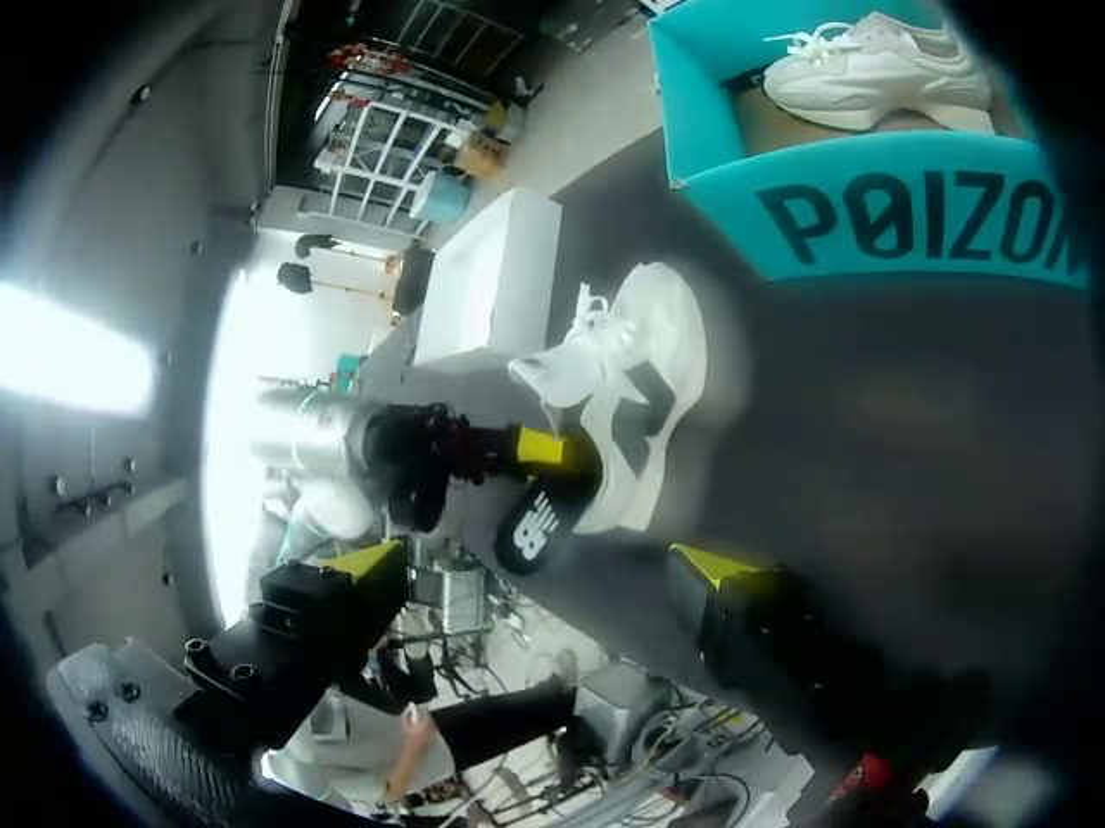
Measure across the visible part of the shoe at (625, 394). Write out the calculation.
Physical size ~ 21.0 cm
Endpoints: (583, 289), (662, 482)
Apparent size = sqrt((662 - 583)**2 + (482 - 289)**2) = 209 px
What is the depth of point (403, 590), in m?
0.100
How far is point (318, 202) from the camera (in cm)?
363.7
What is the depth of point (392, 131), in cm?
239.1
